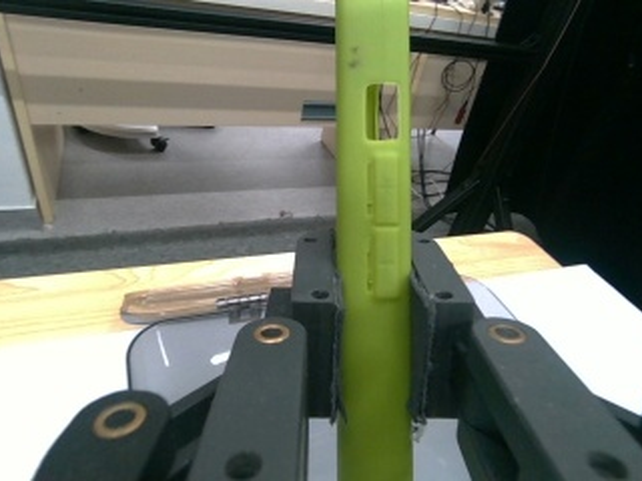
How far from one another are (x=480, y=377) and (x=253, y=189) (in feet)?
5.623

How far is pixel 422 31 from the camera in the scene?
113.5 cm

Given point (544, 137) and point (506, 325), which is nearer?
point (506, 325)

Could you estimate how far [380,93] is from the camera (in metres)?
0.088

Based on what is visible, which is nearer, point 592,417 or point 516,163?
point 592,417

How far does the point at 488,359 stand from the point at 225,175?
5.891ft

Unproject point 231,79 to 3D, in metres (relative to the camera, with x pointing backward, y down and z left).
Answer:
(-1.296, -0.482, 0.266)

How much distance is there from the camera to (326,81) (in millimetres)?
1393

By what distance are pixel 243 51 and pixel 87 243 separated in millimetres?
751

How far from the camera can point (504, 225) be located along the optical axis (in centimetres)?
150.1

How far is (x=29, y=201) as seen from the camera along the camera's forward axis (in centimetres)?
129.1

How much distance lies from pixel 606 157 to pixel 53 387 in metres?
1.445

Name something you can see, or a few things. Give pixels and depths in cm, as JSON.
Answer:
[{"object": "case", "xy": [376, 231], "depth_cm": 8.7}]

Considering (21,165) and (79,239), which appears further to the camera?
(79,239)

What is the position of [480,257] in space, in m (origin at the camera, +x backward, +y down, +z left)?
(-0.532, 0.021, -0.195)

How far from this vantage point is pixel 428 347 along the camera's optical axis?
79 mm

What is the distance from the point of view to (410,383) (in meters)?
0.087

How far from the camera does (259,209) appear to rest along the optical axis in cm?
163.8
